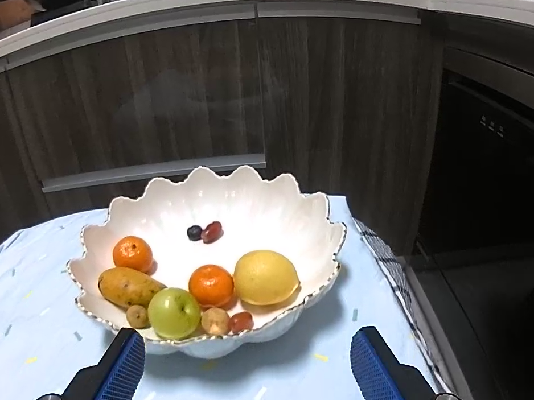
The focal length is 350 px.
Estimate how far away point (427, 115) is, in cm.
69.7
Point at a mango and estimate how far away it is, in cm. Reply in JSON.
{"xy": [128, 286], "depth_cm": 32.3}
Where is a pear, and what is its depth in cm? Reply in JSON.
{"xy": [266, 277], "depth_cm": 31.6}
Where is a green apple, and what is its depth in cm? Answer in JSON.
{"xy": [175, 313], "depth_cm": 29.6}
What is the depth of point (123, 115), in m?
0.70
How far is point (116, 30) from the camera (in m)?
0.59
